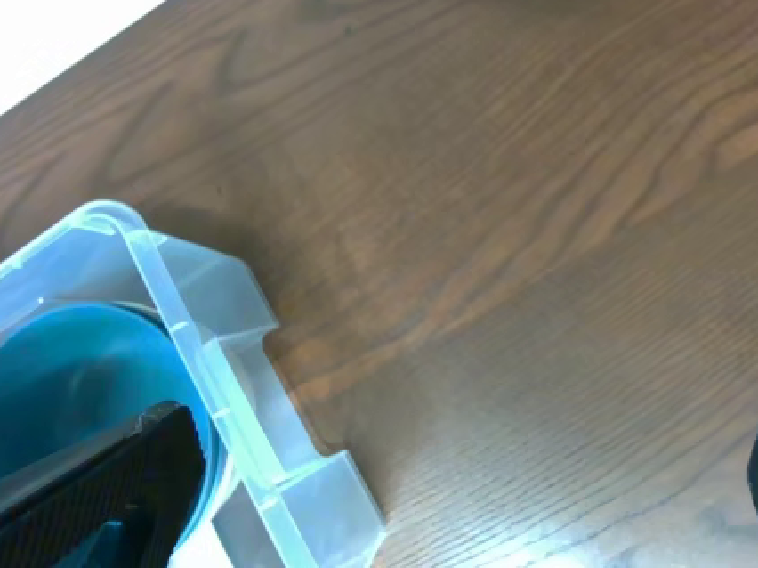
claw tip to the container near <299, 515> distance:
25.3 cm
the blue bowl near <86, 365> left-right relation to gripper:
left
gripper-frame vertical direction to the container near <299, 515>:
down
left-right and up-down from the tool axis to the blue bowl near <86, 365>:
left 25.4 cm, then down 16.0 cm
